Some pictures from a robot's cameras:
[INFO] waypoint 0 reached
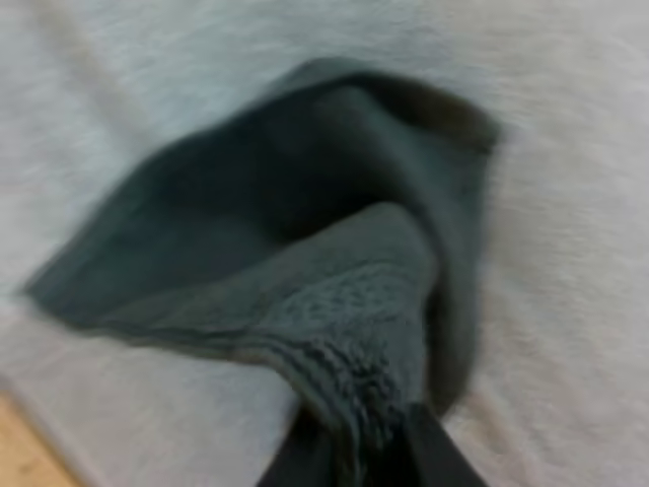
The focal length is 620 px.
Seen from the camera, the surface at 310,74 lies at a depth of 32.8 centimeters.
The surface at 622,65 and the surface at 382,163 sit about 16.0 centimeters from each other.
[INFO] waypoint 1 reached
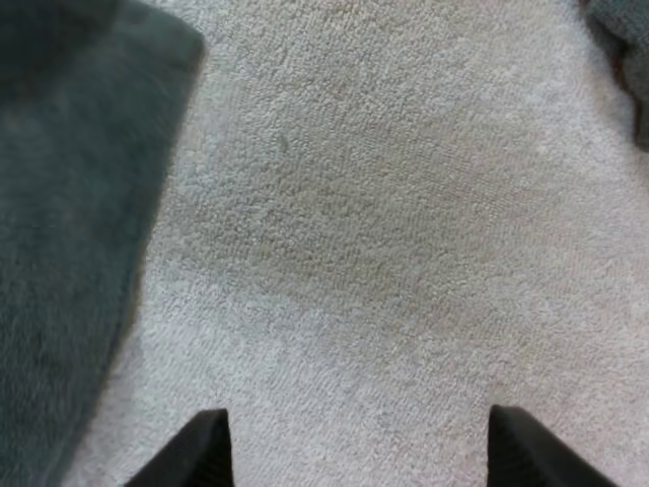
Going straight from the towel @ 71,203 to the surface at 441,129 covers 17.2 centimeters.
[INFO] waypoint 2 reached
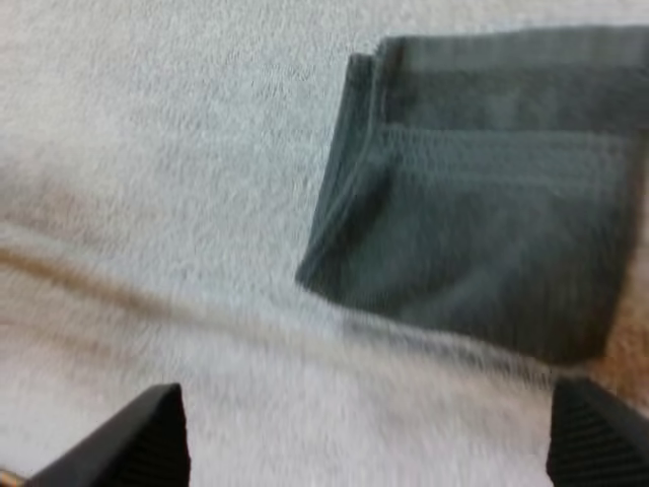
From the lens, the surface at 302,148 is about 37.8 centimeters away.
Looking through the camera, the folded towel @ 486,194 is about 32.5 centimeters away.
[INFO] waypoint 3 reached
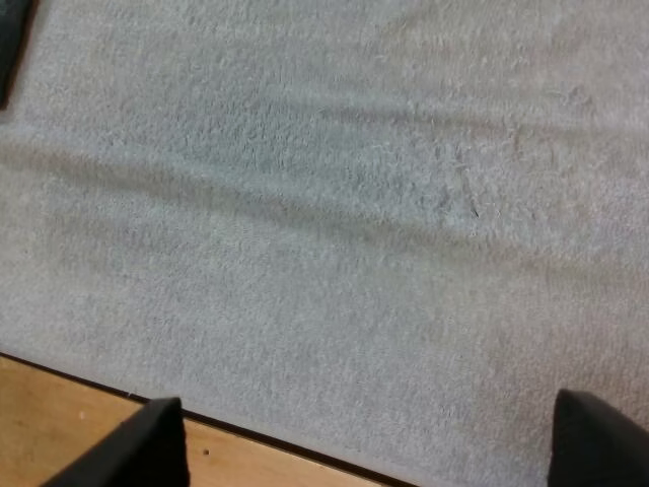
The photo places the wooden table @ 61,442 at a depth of 43.8 centimeters.
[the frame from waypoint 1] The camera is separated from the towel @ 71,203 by 26.8 centimeters.
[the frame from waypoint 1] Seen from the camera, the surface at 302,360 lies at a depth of 29.1 centimeters.
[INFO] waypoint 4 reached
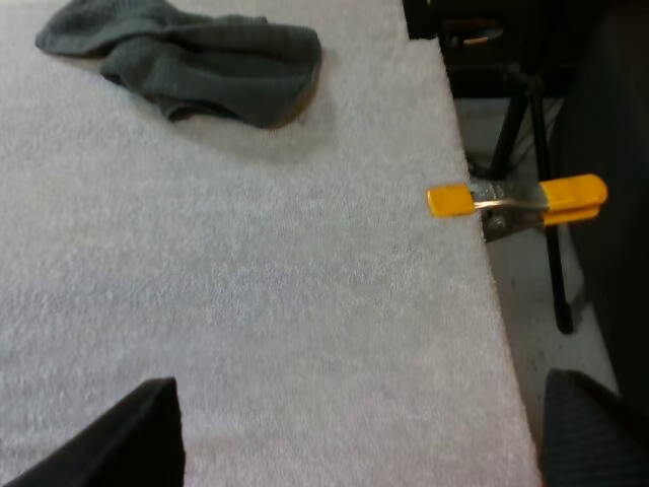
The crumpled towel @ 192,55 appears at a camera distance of 47.4 centimeters.
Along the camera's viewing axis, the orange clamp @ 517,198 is 46.4 centimeters out.
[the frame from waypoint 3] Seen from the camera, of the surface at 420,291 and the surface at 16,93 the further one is the surface at 16,93.
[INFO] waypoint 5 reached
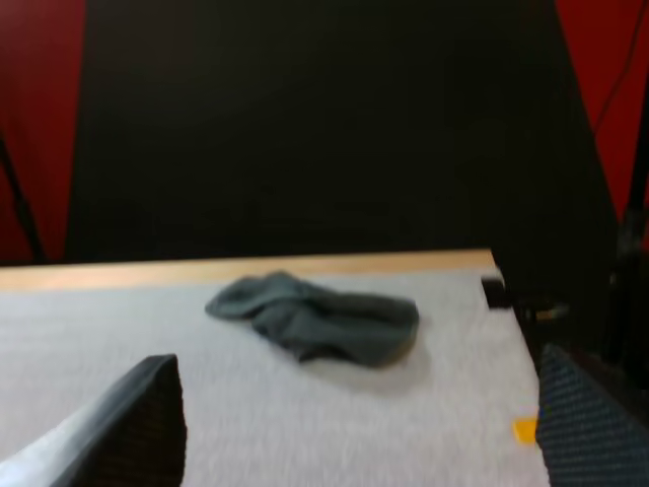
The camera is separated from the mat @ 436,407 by 55.6 centimeters.
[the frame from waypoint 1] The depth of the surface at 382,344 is 29.8 centimeters.
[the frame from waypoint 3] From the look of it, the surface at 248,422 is 39.0 centimeters from the camera.
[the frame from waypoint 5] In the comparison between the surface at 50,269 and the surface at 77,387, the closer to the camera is the surface at 77,387.
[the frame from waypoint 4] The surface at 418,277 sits 42.5 centimeters from the camera.
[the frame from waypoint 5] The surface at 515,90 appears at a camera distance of 119.9 centimeters.
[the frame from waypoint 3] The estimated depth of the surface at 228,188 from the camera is 41.7 centimeters.
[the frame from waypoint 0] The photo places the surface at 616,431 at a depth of 38.7 centimeters.
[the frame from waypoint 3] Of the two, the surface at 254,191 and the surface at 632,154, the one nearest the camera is the surface at 632,154.
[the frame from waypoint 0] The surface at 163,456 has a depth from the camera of 36.6 centimeters.
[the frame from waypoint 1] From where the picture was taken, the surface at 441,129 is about 29.7 centimeters away.
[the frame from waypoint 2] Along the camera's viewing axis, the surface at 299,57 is 38.4 centimeters out.
